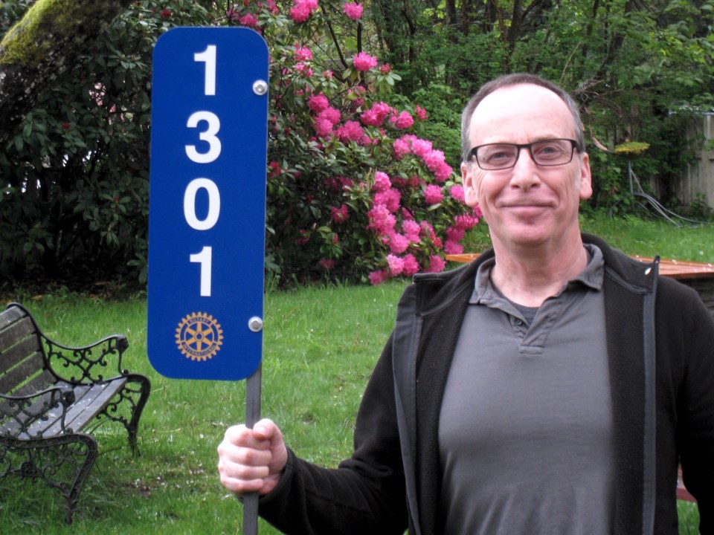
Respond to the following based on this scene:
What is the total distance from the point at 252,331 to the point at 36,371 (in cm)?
403

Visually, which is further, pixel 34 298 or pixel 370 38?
pixel 370 38

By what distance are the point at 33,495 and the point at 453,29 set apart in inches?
494

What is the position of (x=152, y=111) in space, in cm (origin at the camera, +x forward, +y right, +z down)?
(207, -42, -32)

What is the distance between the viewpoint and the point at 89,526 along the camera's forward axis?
4.29 meters

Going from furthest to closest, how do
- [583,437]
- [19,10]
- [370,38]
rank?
[370,38] → [19,10] → [583,437]

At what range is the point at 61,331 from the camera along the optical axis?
7.45 meters

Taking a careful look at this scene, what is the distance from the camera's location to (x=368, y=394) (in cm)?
225

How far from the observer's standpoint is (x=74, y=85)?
8.81 meters

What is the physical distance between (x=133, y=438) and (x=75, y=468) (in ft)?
2.50

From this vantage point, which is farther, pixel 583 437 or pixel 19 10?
pixel 19 10

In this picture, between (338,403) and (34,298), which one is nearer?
(338,403)

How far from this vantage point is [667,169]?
17516 mm

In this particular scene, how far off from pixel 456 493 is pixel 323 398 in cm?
397

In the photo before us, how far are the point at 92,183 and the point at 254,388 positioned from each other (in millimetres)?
7423

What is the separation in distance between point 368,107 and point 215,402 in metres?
5.27

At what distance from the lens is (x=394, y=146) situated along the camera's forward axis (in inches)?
415

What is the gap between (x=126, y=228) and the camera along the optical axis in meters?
9.37

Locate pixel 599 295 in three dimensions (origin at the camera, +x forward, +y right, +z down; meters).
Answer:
(2.07, 0.50, 0.06)

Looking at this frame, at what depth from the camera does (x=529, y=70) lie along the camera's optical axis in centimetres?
1576

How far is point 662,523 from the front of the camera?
1913 mm

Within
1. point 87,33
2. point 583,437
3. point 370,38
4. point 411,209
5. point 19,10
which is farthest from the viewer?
point 370,38

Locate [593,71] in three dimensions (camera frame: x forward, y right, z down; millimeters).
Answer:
(15695, 3696, -3068)
